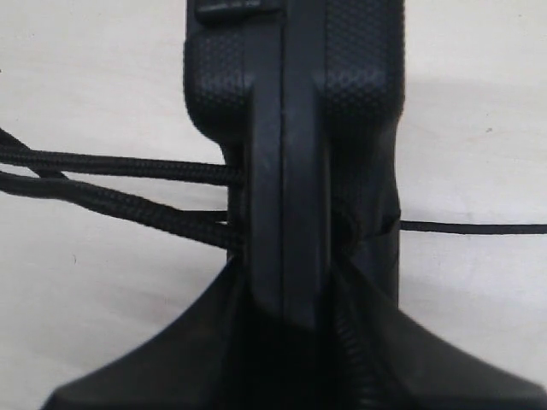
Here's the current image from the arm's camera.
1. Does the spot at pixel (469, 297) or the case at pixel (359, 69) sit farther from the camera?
The spot at pixel (469, 297).
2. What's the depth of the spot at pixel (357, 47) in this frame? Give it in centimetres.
10.1cm.
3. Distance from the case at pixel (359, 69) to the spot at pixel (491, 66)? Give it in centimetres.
24.7cm.
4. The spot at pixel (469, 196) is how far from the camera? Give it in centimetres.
29.5cm.
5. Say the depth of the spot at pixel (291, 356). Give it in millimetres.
97mm.
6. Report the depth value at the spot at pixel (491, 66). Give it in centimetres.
30.0cm.
